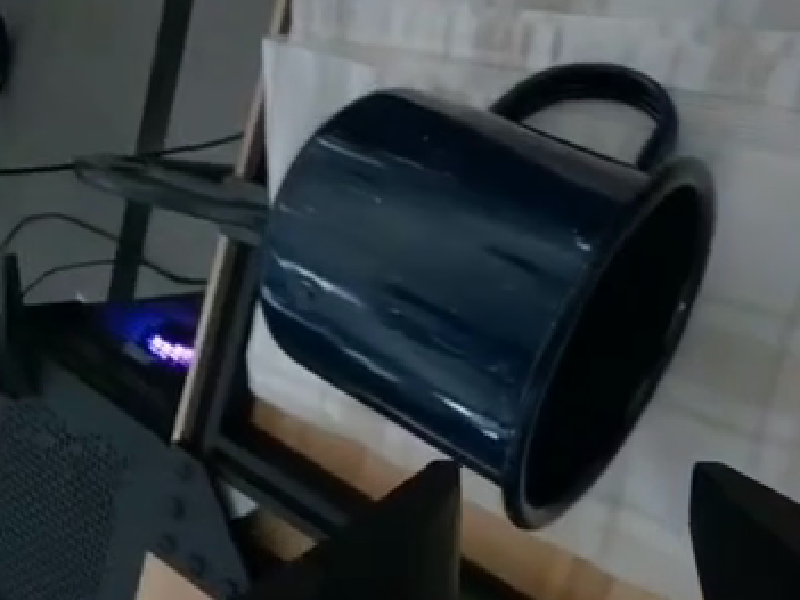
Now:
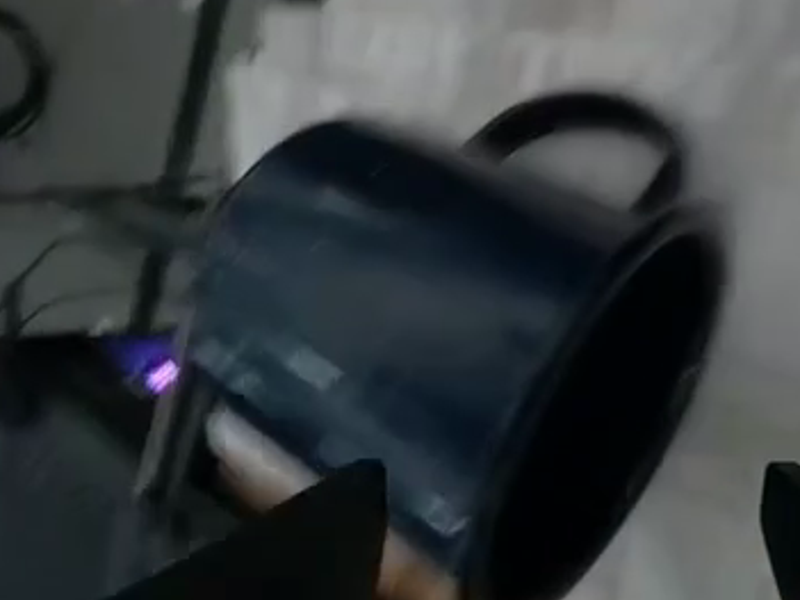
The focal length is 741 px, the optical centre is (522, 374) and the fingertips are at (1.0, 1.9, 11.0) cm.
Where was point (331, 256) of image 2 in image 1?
[388, 211]
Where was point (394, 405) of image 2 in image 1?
[446, 336]
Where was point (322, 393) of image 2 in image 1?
[382, 330]
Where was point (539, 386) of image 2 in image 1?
[565, 319]
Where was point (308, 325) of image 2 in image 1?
[371, 270]
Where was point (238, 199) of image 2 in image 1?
[303, 162]
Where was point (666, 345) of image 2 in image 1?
[665, 284]
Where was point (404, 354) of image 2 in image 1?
[453, 295]
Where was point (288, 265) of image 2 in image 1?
[351, 219]
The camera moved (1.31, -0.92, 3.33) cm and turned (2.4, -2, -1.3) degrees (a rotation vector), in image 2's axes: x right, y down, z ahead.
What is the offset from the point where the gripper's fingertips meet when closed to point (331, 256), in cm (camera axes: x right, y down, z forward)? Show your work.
In image 1: (388, 211)
Lens distortion: small
With the camera's turn undone = (388, 211) rotated by (-2.4, 2, 1.3) degrees = (419, 241)
Parallax in x = 419 − 331 = 88 px
Pixels from centre = 419 − 522 = -103 px
Depth = (focal length × move right − pixels from centre × move ahead) / parallax = (741 × 1.31 − (-103) × 3.33) / 88 = (970.71 − (-342.99)) / 88 = 1313.7 / 88 = 14.9 cm
Right of the camera = (x − centre x) × depth / focal length = (331 − 522) × 14.9 / 741 = -3.8 cm
Down from the camera = (y − centre y) × depth / focal length = (256 − 374) × 14.9 / 741 = -2.4 cm
From the fingertips = (right, down, depth) − fingertips = (-3.8, -2.4, 14.9) − (1.0, 1.9, 11.0) = (-4.8, -4.3, 3.9) cm
Is that point where the fingertips would close? no
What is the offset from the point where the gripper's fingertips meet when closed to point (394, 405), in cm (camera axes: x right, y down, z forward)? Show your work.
In image 1: (446, 336)
Lens distortion: small
With the camera's turn undone = (446, 336) rotated by (-2.4, 2, 1.3) degrees = (473, 366)
Parallax in x = 473 − 394 = 79 px
Pixels from centre = 473 − 522 = -49 px
Depth = (focal length × move right − pixels from centre × move ahead) / parallax = (741 × 1.31 − (-49) × 3.33) / 79 = (970.71 − (-163.17)) / 79 = 1133.88 / 79 = 14.4 cm
Right of the camera = (x − centre x) × depth / focal length = (394 − 522) × 14.4 / 741 = -2.5 cm
Down from the camera = (y − centre y) × depth / focal length = (405 − 374) × 14.4 / 741 = 0.6 cm
From the fingertips = (right, down, depth) − fingertips = (-2.5, 0.6, 14.4) − (1.0, 1.9, 11.0) = (-3.5, -1.3, 3.4) cm
Is that point where the fingertips would close? no
